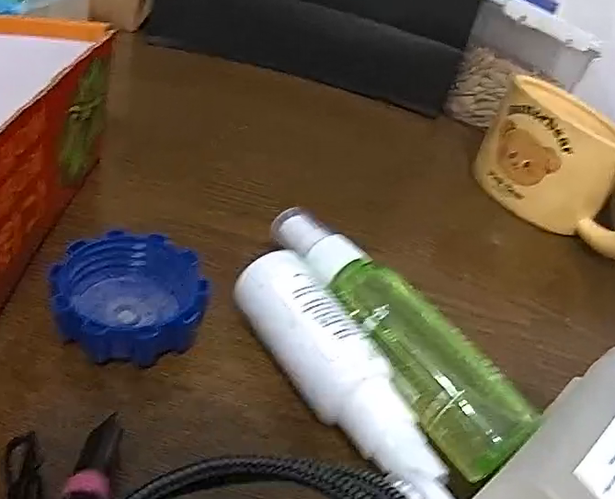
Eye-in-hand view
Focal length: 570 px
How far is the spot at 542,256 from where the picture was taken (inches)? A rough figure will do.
13 inches

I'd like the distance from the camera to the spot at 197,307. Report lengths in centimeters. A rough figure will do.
18 centimeters

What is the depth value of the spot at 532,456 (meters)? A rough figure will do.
0.12 meters

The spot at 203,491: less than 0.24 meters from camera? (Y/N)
Y

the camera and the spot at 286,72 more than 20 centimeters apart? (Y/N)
Y

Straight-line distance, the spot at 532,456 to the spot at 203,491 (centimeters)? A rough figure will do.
9 centimeters

